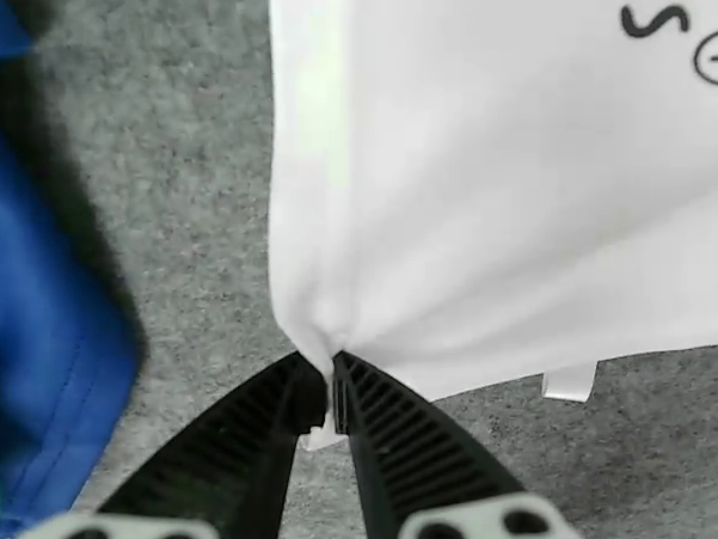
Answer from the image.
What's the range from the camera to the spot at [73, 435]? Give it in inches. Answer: Approx. 5.8 in.
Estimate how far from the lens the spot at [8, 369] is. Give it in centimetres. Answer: Approx. 13.3 cm.
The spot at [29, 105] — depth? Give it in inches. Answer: Approx. 4.4 in.
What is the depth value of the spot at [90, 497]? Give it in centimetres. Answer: Approx. 19.4 cm.
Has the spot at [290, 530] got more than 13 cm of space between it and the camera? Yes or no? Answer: Yes.
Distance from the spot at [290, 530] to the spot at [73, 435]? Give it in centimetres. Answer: Approx. 10.0 cm.
